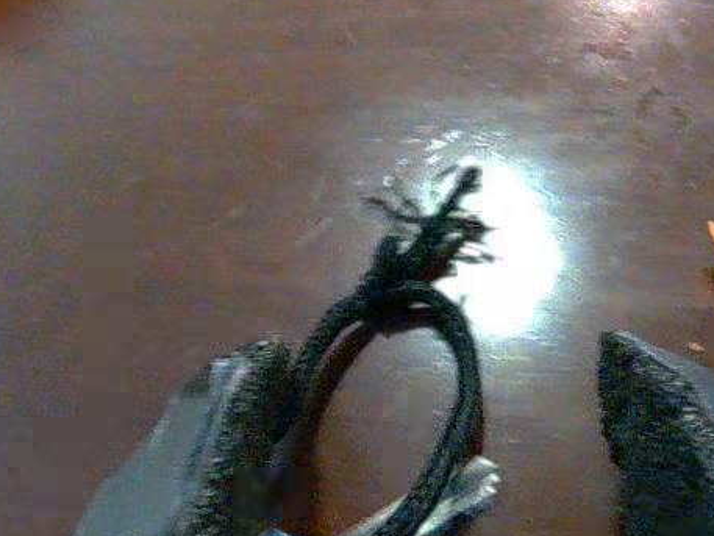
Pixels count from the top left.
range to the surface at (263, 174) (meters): 0.162
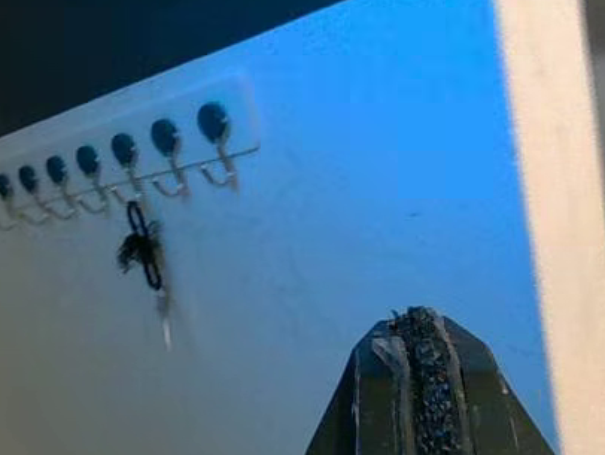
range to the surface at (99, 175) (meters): 0.433
